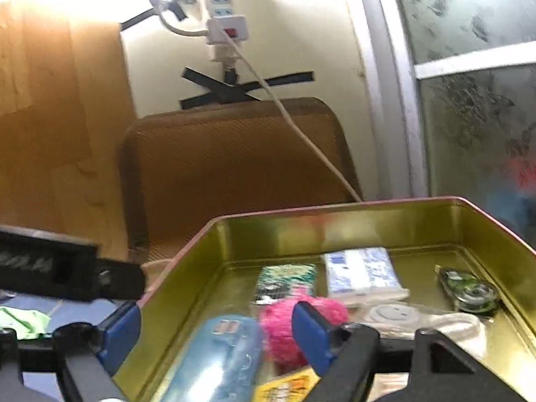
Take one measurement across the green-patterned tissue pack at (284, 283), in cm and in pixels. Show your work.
Real size ≈ 5.7 cm
Edges: (256, 287), (314, 279)
Size in pixels = √((314 − 256)² + (287 − 279)²) = 59 px
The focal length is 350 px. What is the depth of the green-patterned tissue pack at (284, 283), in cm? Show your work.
Depth = focal length × real size ÷ size in pixels = 350 × 5.7 ÷ 59 = 33.8 cm
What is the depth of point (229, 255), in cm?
42.7
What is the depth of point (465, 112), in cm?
37.2
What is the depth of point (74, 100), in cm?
53.5
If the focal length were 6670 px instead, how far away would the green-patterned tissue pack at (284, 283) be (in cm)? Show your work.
Depth = focal length × real size ÷ size in pixels = 6670 × 5.7 ÷ 59 = 644.4 cm
